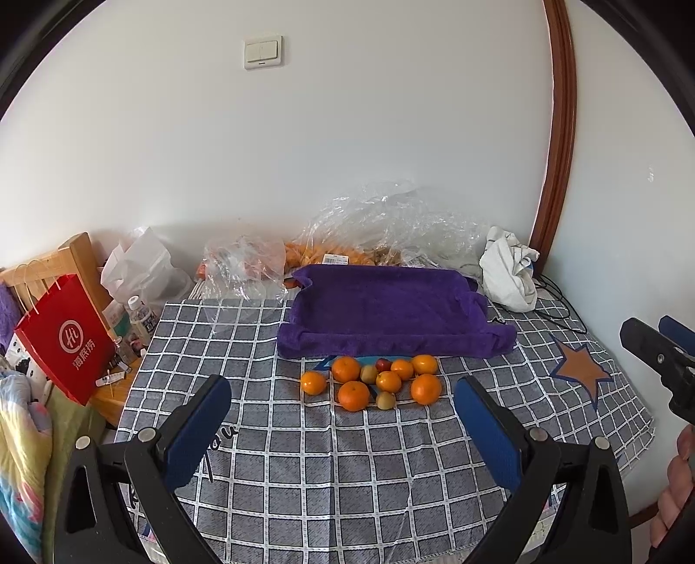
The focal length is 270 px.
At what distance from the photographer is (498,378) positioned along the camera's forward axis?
36.0 cm

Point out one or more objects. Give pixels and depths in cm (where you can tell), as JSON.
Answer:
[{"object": "checked tablecloth", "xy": [330, 469], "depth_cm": 25.9}, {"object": "purple cloth-lined tray", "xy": [391, 313], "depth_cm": 48.4}, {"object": "white bundled cloth", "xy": [508, 273], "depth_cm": 48.8}, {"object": "red paper bag", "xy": [65, 343]}]

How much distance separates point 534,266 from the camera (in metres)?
0.696

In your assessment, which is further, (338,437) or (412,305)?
(412,305)

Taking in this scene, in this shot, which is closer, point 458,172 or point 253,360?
point 253,360

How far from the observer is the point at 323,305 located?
496 mm

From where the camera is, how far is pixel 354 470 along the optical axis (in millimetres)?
260

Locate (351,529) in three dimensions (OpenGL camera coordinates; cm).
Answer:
(0.8, -23.9, -20.5)

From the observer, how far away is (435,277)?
1.813 ft

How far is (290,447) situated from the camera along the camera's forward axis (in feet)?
0.919

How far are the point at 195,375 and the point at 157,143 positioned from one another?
582 mm

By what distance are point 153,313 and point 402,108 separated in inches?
28.96

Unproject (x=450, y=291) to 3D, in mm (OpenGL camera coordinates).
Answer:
(227, 20, -539)

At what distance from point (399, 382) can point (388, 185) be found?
46.4 centimetres

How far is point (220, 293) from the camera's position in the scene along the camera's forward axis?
47.8cm

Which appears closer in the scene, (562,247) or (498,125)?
(498,125)

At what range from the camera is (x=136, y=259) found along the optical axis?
47.2cm

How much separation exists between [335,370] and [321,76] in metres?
0.596
